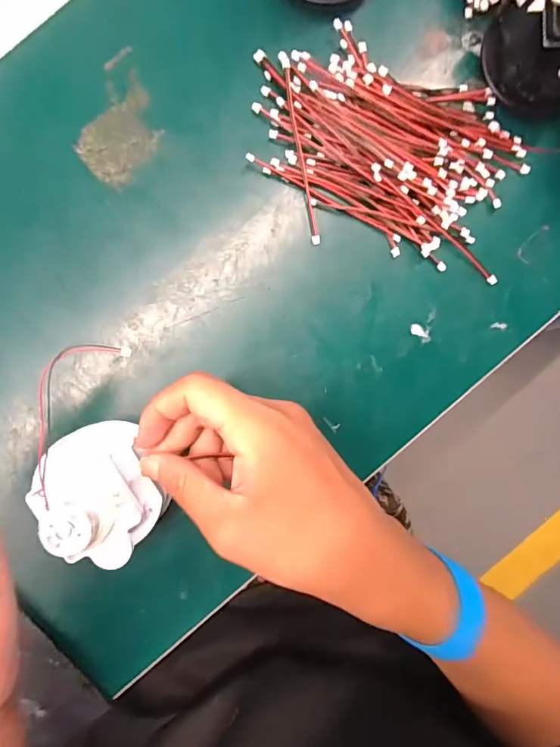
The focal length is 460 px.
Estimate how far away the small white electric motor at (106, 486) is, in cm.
24.2
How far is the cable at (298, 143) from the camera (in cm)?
28.0
